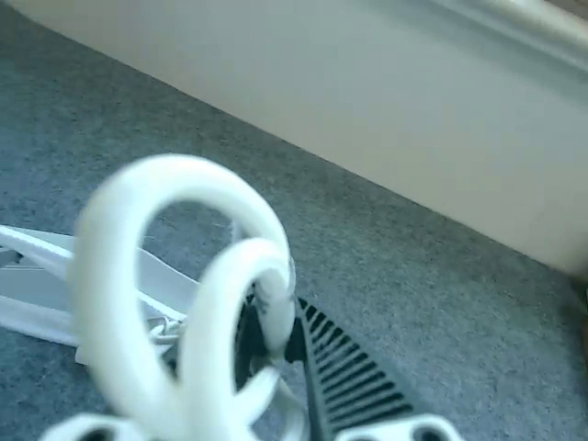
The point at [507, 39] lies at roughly 42.4 cm from the camera.
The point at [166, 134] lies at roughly 48.7 cm from the camera.
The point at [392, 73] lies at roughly 48.0 cm from the camera.
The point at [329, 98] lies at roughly 51.7 cm from the camera.
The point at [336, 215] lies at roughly 49.6 cm from the camera.
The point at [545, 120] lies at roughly 46.9 cm from the camera.
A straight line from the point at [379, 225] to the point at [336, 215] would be 5.7 cm long.
